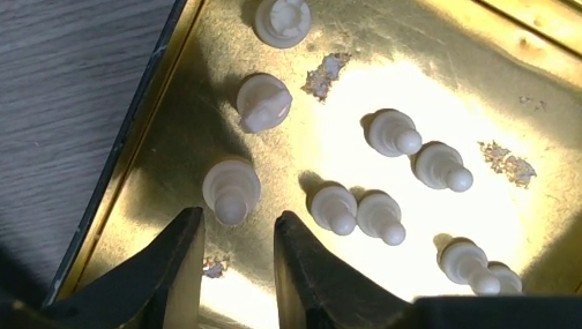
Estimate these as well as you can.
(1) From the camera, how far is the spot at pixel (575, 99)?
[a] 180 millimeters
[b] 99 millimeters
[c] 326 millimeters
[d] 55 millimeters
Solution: a
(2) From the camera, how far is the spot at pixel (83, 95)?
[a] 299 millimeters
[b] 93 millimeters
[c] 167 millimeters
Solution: c
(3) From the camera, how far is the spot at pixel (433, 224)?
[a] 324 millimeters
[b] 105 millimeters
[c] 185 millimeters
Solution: c
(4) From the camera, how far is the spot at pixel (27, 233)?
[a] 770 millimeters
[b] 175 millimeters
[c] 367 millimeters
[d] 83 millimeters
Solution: b
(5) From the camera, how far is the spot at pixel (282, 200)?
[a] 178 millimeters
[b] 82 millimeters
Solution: a
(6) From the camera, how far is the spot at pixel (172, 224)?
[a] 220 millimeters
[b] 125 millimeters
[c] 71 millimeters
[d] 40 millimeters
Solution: b
